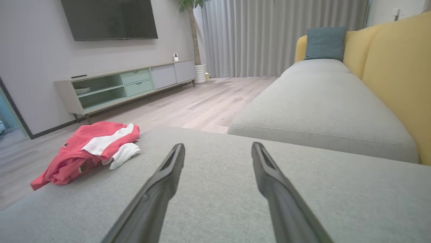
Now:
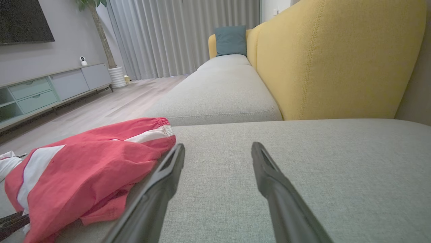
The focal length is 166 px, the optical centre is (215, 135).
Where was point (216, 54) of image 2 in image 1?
[304, 57]
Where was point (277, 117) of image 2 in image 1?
[413, 155]
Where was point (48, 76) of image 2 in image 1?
[149, 68]
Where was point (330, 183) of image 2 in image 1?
out of view
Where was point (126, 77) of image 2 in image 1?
[206, 74]
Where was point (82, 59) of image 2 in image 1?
[175, 55]
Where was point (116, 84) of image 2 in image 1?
[198, 80]
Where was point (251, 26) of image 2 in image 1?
[353, 28]
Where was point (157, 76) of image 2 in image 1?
[234, 75]
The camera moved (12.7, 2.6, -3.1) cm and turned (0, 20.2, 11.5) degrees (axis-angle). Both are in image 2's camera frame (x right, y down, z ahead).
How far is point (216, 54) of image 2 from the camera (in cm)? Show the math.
Same point in image 1: (304, 57)
Lens distortion: small
With the camera's turn undone = (304, 57) rotated by (0, -20.2, -11.5) degrees = (224, 55)
Shift in x = 224 − 216 = 8 px, too small to triangulate
Depth by eye ≈ 256.8 cm
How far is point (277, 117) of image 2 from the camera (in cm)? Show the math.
Same point in image 1: (413, 155)
Lens distortion: too large to triangulate
Depth by eye ≈ 58.4 cm
